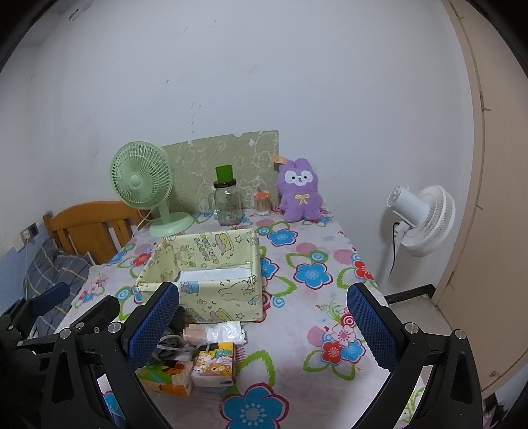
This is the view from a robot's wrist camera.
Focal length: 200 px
What would you say the width of the purple plush bunny located at (299,191) is?

125 mm.

How far is the white floor fan located at (422,217) away from the purple plush bunny located at (299,191)?

467 mm.

